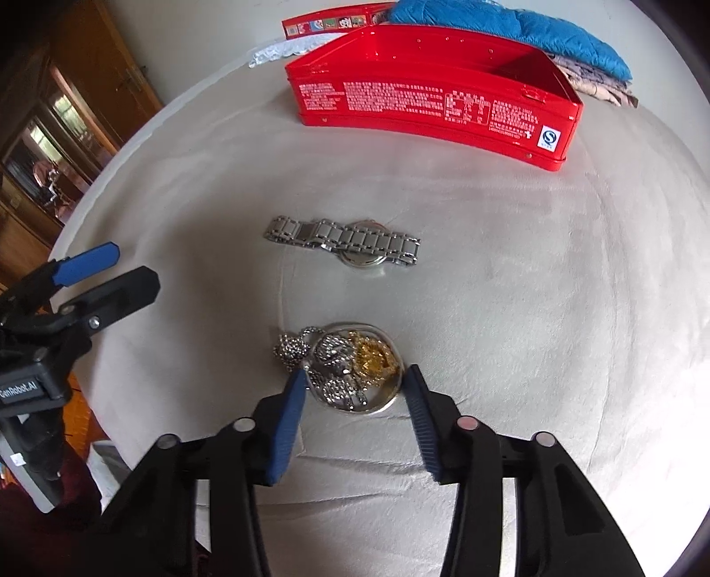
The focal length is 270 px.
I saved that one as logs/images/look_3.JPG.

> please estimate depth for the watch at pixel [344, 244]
Measured from the camera, the watch at pixel [344, 244] is 15 centimeters away.
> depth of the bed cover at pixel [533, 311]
The camera sees the bed cover at pixel [533, 311] at a depth of 12 centimeters.
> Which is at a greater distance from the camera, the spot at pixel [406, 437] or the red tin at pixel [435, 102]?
In this photo, of the spot at pixel [406, 437] and the red tin at pixel [435, 102], the more distant one is the red tin at pixel [435, 102].
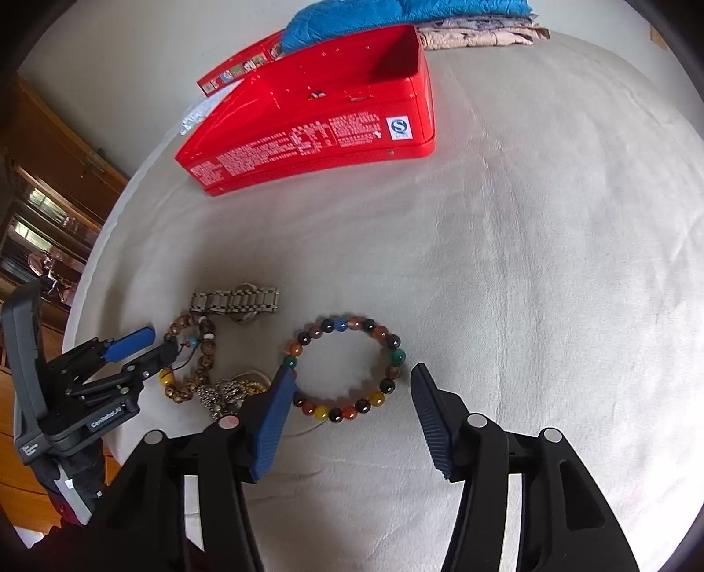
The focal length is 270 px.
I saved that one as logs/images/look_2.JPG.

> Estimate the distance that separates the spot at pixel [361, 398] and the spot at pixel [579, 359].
In the real scene, the spot at pixel [361, 398] and the spot at pixel [579, 359] are separated by 12 centimeters, point to point.
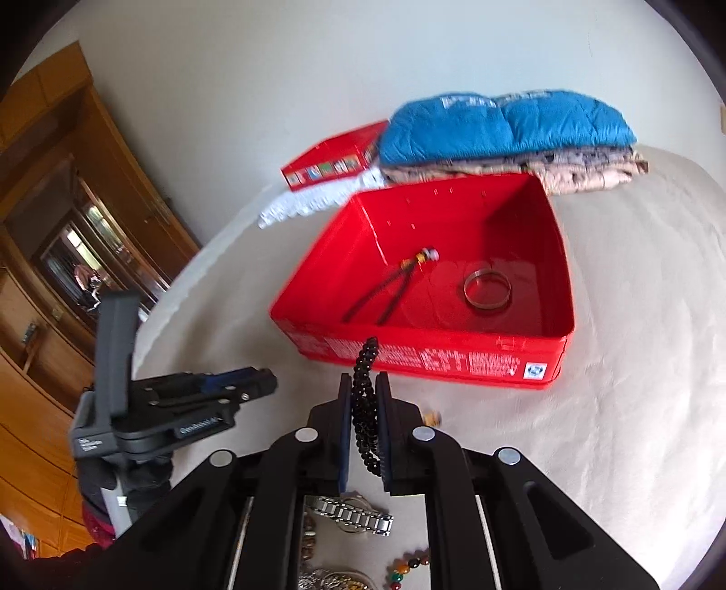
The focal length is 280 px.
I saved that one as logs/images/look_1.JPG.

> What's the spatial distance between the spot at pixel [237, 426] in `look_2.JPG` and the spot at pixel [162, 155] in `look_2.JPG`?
The distance of the spot at pixel [237, 426] in `look_2.JPG` from the spot at pixel [162, 155] in `look_2.JPG` is about 72 centimeters.
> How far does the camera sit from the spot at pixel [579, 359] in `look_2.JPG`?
Measured from the camera, the spot at pixel [579, 359] in `look_2.JPG` is 10 centimeters away.
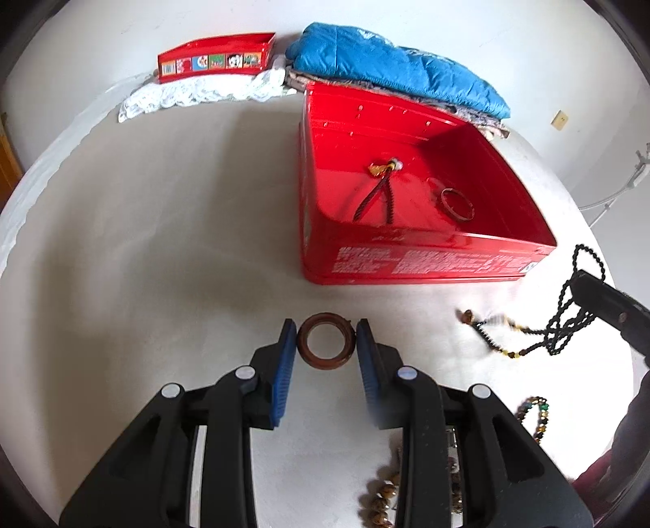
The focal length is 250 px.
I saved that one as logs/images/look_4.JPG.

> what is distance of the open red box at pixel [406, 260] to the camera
The camera's distance to the open red box at pixel [406, 260] comes out to 16 centimeters.
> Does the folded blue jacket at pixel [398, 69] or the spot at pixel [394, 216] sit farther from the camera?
Between the folded blue jacket at pixel [398, 69] and the spot at pixel [394, 216], the object deeper in the scene is the folded blue jacket at pixel [398, 69].
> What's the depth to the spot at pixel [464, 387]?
The distance between the lens and the spot at pixel [464, 387] is 16 centimeters.
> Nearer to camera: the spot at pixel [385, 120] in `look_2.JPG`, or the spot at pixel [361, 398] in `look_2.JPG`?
From the camera's viewpoint, the closer of the spot at pixel [385, 120] in `look_2.JPG` and the spot at pixel [361, 398] in `look_2.JPG` is the spot at pixel [361, 398] in `look_2.JPG`.
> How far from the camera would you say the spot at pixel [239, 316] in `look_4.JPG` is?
The spot at pixel [239, 316] in `look_4.JPG` sits 16 centimeters from the camera.
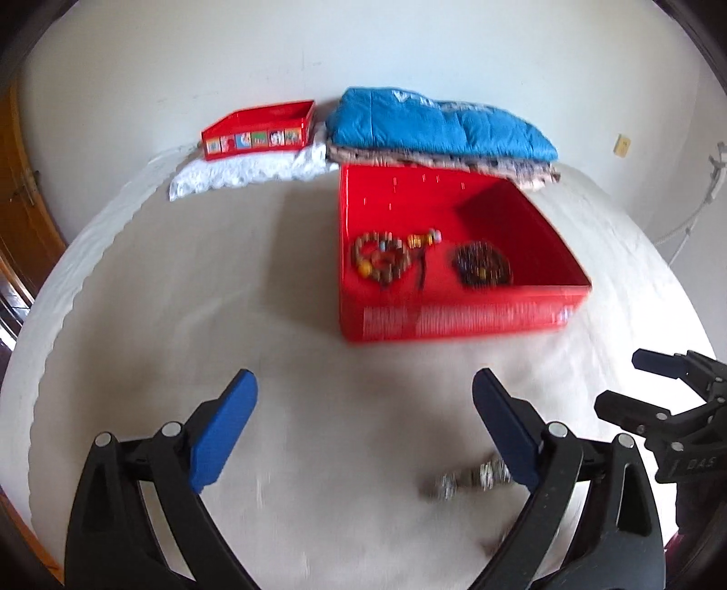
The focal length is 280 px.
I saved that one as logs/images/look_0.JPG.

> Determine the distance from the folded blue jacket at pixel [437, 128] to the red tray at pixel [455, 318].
As the crow flies, the folded blue jacket at pixel [437, 128] to the red tray at pixel [455, 318] is 39 centimeters.
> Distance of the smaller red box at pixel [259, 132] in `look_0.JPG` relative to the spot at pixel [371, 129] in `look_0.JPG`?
The vector from the spot at pixel [371, 129] in `look_0.JPG` to the smaller red box at pixel [259, 132] in `look_0.JPG` has a length of 22 centimeters.
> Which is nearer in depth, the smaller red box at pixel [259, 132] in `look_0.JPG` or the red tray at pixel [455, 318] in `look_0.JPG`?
Of the two, the smaller red box at pixel [259, 132] in `look_0.JPG` and the red tray at pixel [455, 318] in `look_0.JPG`, the one nearest the camera is the red tray.
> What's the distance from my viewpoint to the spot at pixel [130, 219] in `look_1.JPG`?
The camera sees the spot at pixel [130, 219] in `look_1.JPG` at a depth of 128 centimeters.
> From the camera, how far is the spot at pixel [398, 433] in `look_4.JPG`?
The spot at pixel [398, 433] in `look_4.JPG` sits 13 centimeters from the camera.
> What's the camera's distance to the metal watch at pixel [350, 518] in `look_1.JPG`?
In camera coordinates, the metal watch at pixel [350, 518] in `look_1.JPG` has a depth of 16 centimeters.
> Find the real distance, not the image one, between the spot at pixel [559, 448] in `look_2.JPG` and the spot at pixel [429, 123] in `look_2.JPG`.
Between the spot at pixel [559, 448] in `look_2.JPG` and the spot at pixel [429, 123] in `look_2.JPG`, the distance is 20 centimeters.
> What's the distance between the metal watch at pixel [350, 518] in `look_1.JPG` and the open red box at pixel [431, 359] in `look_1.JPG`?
The real-world distance between the metal watch at pixel [350, 518] in `look_1.JPG` and the open red box at pixel [431, 359] in `look_1.JPG` is approximately 13 centimeters.
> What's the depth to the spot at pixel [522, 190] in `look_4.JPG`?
The camera's distance to the spot at pixel [522, 190] in `look_4.JPG` comes out to 21 centimeters.
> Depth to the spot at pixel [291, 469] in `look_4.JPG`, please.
The spot at pixel [291, 469] in `look_4.JPG` is at a depth of 11 centimeters.
